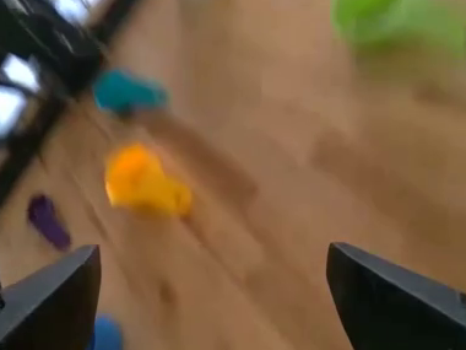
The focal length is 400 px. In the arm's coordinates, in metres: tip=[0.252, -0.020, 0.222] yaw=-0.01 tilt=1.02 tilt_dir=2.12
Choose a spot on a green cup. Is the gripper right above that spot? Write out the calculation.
Green cup: pixel (389, 11)
Spot straight below the gripper: (425, 333)
Error right in the image ≈ 0.038 m, ignoring height (the point only appears left of the landing spot because of the viewpoint)
Error up in the image ≈ 0.259 m
Image right, in the arm's axes = (cos(yaw), sin(yaw)) = (cos(-0.01), sin(-0.01)) = (1.000, -0.010)
Image up, in the arm's axes = (-sin(yaw), cos(yaw)) = (0.010, 1.000)
Move = error right × image right + error up × image up = 0.038 × (1.000, -0.010) + 0.259 × (0.010, 1.000) = (0.041, 0.259) m
Target = tip + move = (0.252, -0.020) + (0.041, 0.259) = (0.293, 0.239) m
Length of the move = √(0.041² + 0.259²) = 0.262 m
Lined up (within 0.02 m)? 0.262 ≥ 0.02, so no
